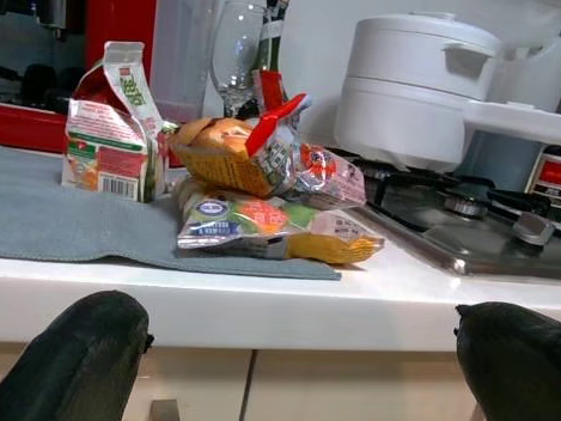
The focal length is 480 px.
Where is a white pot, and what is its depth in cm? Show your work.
Location: (427, 50)
Edge pixels: (354, 36), (495, 62)
Span in pixels = √((495 − 354)² + (62 − 36)²) = 143 px
Real span ≈ 17.8 cm
Distance from the camera = focal length × real span / span in pixels = 480 × 17.8 / 143 = 59.7 cm
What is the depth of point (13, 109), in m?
0.504
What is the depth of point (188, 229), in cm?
27.4
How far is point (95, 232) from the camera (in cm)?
28.5
